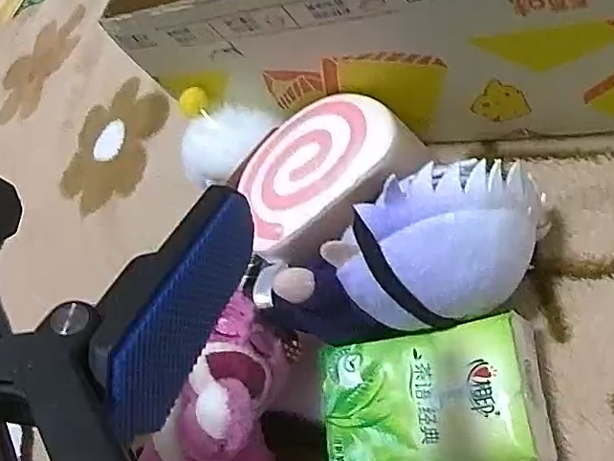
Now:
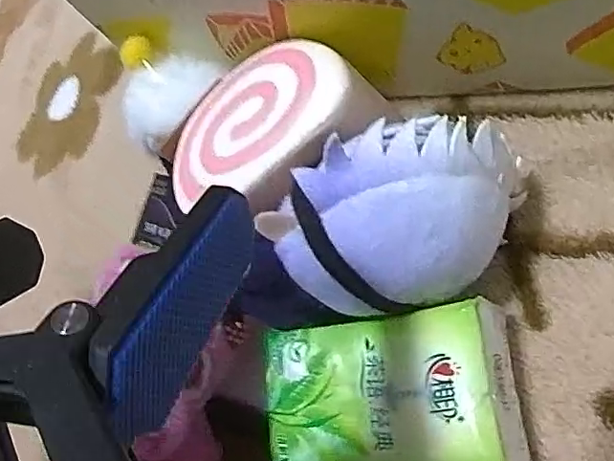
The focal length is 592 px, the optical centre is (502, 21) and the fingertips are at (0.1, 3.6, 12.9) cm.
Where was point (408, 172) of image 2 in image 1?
[454, 206]
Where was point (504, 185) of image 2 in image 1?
[532, 217]
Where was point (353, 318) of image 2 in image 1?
[403, 333]
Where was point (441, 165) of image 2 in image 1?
[481, 200]
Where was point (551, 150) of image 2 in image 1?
[571, 187]
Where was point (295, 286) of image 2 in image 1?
[352, 305]
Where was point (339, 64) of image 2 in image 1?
[386, 115]
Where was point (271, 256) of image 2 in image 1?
[332, 280]
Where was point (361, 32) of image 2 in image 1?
[405, 87]
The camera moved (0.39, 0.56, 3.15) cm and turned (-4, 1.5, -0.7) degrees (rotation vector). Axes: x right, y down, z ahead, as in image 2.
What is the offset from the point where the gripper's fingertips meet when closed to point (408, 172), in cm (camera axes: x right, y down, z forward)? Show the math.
Match in image 1: (454, 206)
Lens distortion: small
With the camera's turn undone = (454, 206) rotated by (4, -1.5, 0.7) degrees = (437, 161)
Parallax in x = 437 - 408 = 29 px
Pixels from centre = 437 - 502 = -65 px
Depth = (focal length × move right - pixels from centre × move ahead) / parallax = (592 × 0.39 - (-65) × 3.15) / 29 = (230.88 - (-204.75)) / 29 = 435.63 / 29 = 15.0 cm
Right of the camera ≈ -2.4 cm
Down from the camera ≈ 4.0 cm
From the fingertips = (right, down, depth) - fingertips = (-2.4, 4.0, 15.0) - (0.1, 3.6, 12.9) = (-2.5, 0.4, 2.1) cm
Would closing now pinch that exact spot? no
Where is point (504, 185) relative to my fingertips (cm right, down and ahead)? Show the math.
Match in image 1: (532, 217)
Lens distortion: too large to triangulate
Depth by eye ≈ 16.6 cm
Right of the camera = (x - centre x) × depth / focal length = (504 - 502) × 16.6 / 592 = 0.1 cm
Down from the camera = (y - centre y) × depth / focal length = (185 - 21) × 16.6 / 592 = 4.6 cm
From the fingertips = (right, down, depth) - fingertips = (0.1, 4.6, 16.6) - (0.1, 3.6, 12.9) = (0.0, 1.0, 3.7) cm
Would closing now pinch that exact spot? no
